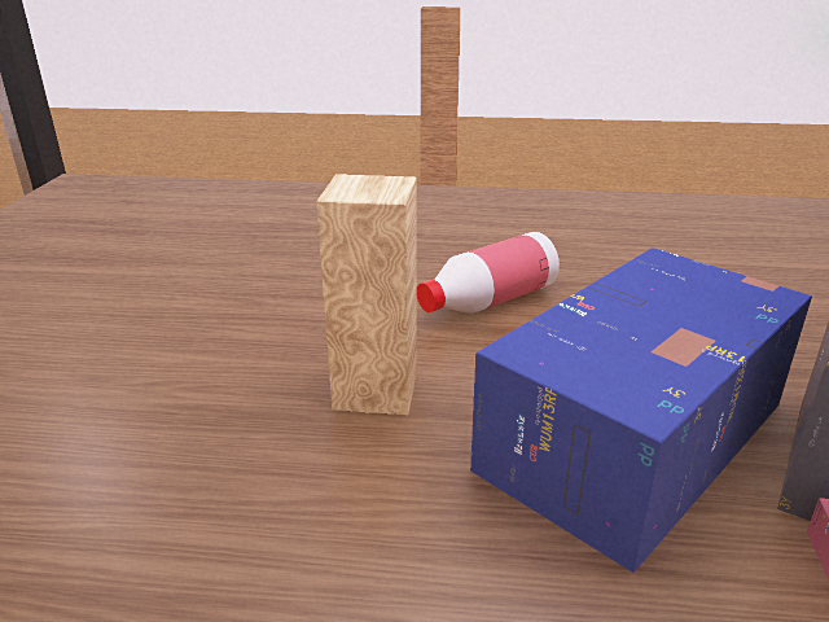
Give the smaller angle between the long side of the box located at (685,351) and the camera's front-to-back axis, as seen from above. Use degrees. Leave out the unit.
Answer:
45
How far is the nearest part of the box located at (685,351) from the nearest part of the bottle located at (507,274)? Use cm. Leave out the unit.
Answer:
12
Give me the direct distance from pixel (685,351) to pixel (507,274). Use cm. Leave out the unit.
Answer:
26
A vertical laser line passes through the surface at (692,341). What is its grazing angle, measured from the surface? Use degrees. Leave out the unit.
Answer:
90
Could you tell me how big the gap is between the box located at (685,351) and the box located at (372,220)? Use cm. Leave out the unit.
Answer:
8
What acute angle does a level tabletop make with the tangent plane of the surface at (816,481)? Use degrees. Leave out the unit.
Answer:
90
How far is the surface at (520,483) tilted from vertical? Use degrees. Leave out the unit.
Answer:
0
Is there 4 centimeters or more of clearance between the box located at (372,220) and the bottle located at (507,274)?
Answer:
Yes.
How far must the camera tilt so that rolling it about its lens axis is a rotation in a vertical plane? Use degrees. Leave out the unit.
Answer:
29
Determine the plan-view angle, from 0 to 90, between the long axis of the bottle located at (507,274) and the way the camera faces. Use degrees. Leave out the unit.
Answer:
55
